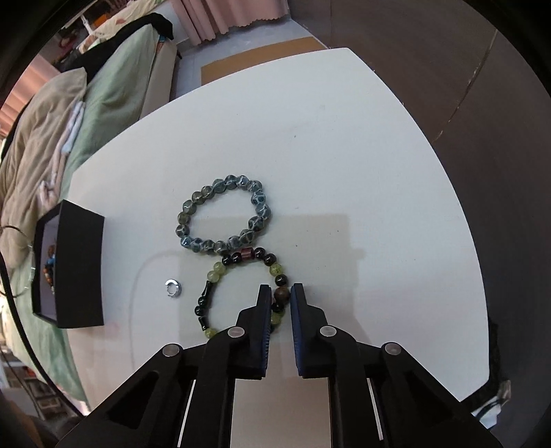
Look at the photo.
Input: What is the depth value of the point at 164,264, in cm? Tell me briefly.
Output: The point at 164,264 appears at a camera distance of 14.8cm.
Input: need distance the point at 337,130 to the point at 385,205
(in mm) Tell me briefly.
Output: A straight line from the point at 337,130 to the point at 385,205 would be 69mm long.
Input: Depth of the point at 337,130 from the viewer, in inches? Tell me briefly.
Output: The distance between the lens and the point at 337,130 is 5.7in.
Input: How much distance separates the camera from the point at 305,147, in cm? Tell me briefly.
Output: In camera coordinates, the point at 305,147 has a depth of 14.7cm.
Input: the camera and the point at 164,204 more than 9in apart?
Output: no
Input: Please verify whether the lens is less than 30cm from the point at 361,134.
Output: yes
